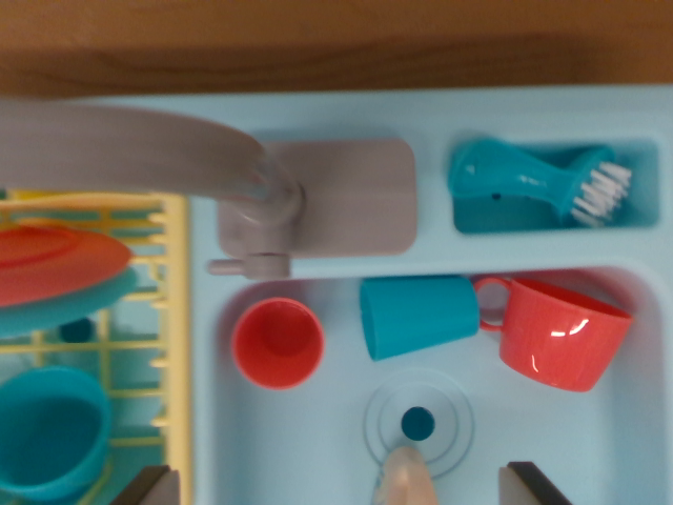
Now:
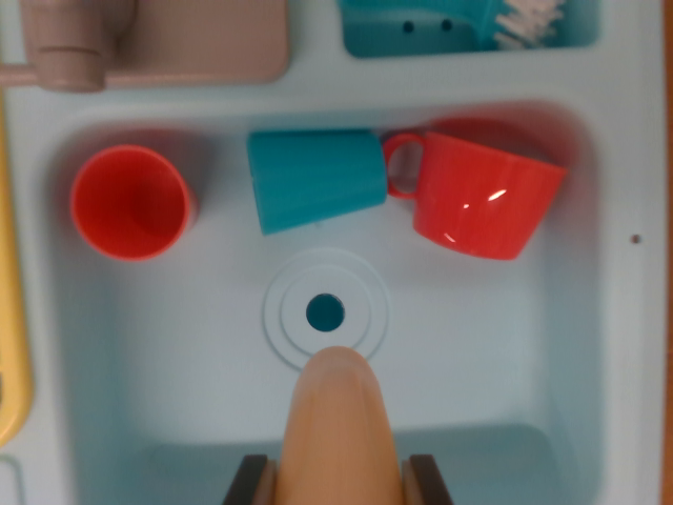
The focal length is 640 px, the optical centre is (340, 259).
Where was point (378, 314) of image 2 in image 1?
[463, 426]
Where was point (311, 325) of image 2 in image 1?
[405, 434]
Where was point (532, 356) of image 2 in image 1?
[599, 467]
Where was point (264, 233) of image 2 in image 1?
[374, 359]
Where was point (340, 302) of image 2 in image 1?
[430, 415]
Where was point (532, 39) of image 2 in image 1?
[603, 214]
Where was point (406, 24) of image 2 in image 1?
[494, 194]
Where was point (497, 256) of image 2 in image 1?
[574, 387]
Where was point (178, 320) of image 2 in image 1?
[294, 428]
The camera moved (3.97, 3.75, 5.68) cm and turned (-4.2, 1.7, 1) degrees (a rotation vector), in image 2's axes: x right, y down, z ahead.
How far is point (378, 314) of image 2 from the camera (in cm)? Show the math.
Match in image 1: (463, 426)
Lens distortion: small
Corrected for the turn = (463, 426) rotated by (4.2, -1.7, -1) degrees = (444, 374)
Parallax in x = 444 - 378 = 66 px
Pixels from centre = 444 - 340 = 104 px
Depth = (focal length * move right - pixels from centre * move ahead) / parallax = (640 * 3.97 - 104 * 5.68) / 66 = (2540.8 - 590.72) / 66 = 1950.08 / 66 = 29.5 cm
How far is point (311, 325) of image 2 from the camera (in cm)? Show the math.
Match in image 1: (405, 434)
Lens distortion: small
Corrected for the turn = (405, 434) rotated by (4.2, -1.7, -1) degrees = (387, 383)
Parallax in x = 387 - 311 = 76 px
Pixels from centre = 387 - 340 = 47 px
Depth = (focal length * move right - pixels from centre * move ahead) / parallax = (640 * 3.97 - 47 * 5.68) / 76 = (2540.8 - 266.96) / 76 = 2273.84 / 76 = 29.9 cm
